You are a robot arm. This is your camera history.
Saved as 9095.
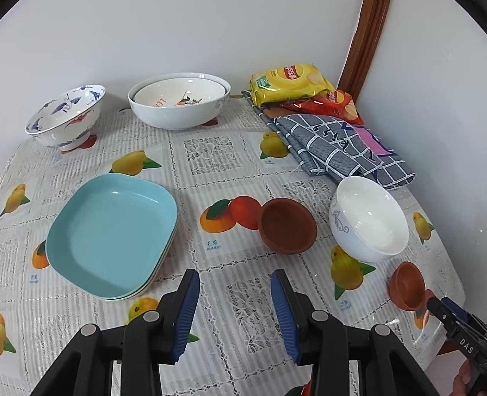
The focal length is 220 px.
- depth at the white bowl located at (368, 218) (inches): 11.1
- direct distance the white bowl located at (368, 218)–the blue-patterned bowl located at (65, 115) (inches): 24.2
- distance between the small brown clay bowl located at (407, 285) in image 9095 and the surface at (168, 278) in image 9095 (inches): 12.6
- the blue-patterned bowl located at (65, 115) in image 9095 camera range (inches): 13.1
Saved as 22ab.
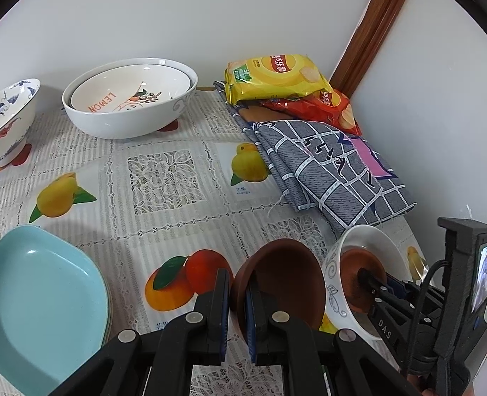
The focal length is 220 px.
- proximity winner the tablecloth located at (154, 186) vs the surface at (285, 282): surface at (285, 282)
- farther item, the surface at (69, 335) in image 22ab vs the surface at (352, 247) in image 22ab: surface at (352, 247) in image 22ab
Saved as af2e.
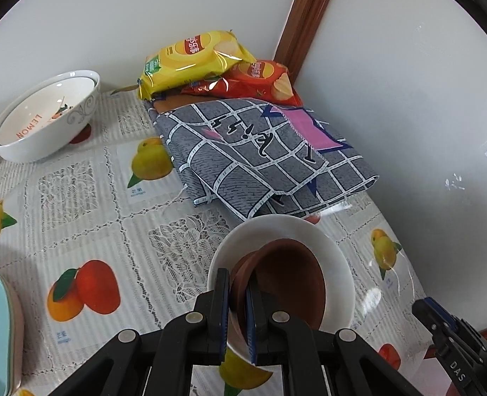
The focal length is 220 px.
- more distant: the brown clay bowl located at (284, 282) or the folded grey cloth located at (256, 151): folded grey cloth
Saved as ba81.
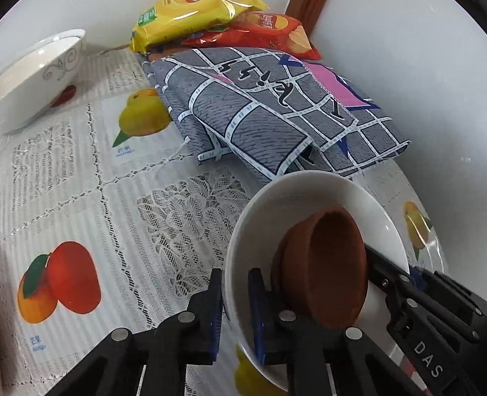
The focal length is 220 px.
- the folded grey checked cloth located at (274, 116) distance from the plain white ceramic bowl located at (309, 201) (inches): 2.2
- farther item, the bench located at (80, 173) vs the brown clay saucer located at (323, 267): bench
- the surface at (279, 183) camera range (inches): 4.3
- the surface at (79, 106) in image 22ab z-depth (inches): 8.6
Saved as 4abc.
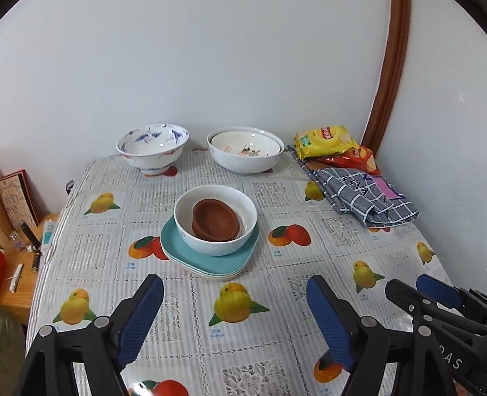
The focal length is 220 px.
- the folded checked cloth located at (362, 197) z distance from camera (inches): 16.5
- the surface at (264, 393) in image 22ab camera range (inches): 5.3
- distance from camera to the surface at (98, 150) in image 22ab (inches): 9.2
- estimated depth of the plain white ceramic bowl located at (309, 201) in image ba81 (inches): 5.1
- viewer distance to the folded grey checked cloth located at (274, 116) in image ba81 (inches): 5.0
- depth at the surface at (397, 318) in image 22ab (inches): 4.7
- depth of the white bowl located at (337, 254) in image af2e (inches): 6.7
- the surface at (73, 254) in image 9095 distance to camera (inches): 7.1
